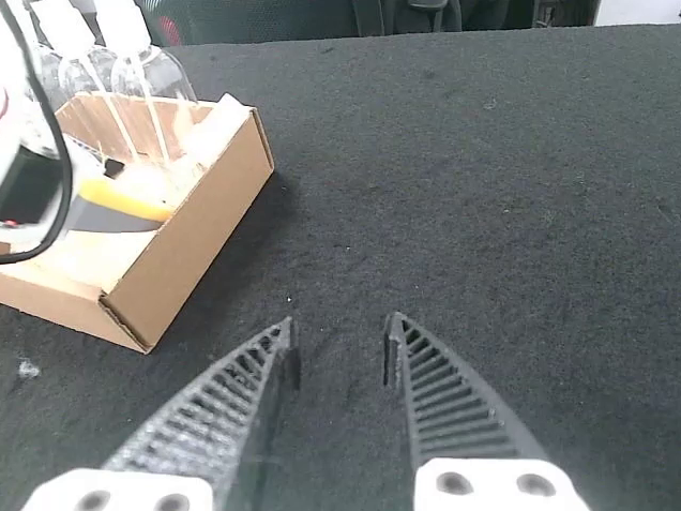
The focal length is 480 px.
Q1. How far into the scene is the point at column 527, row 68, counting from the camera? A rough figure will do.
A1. Looks like 38 centimetres.

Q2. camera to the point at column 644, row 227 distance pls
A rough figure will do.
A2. 27 centimetres from the camera.

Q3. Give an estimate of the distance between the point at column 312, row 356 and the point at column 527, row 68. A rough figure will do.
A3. Looks like 28 centimetres.

